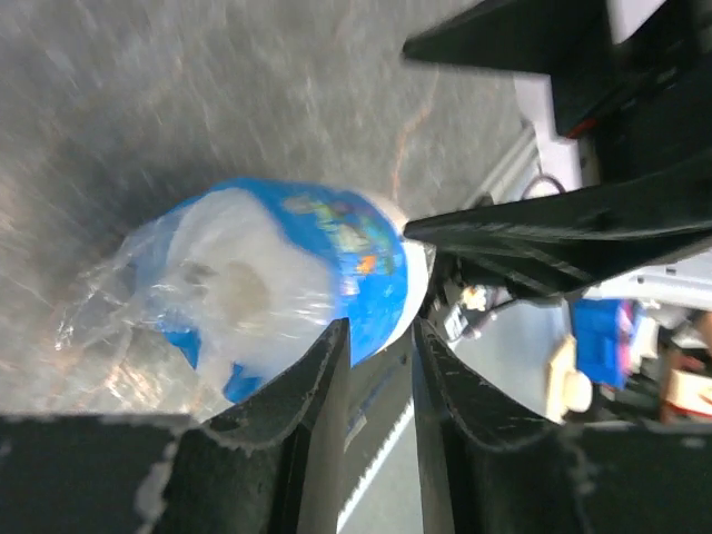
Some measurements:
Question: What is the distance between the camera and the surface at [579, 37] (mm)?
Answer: 216 millimeters

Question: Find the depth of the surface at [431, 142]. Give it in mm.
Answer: 497 millimeters

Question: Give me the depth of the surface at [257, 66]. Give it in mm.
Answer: 321 millimeters

